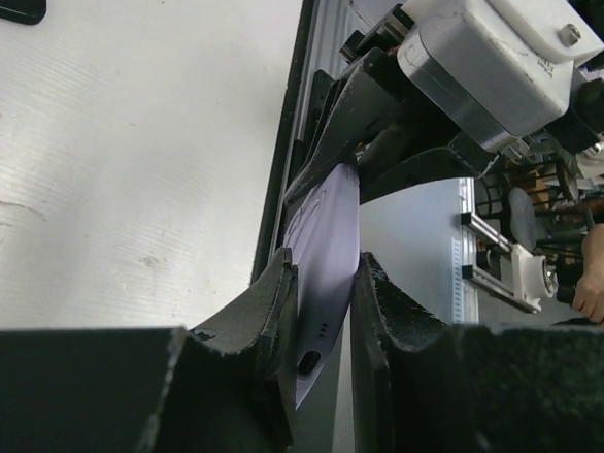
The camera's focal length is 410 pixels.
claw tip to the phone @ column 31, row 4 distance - 366 millimeters.
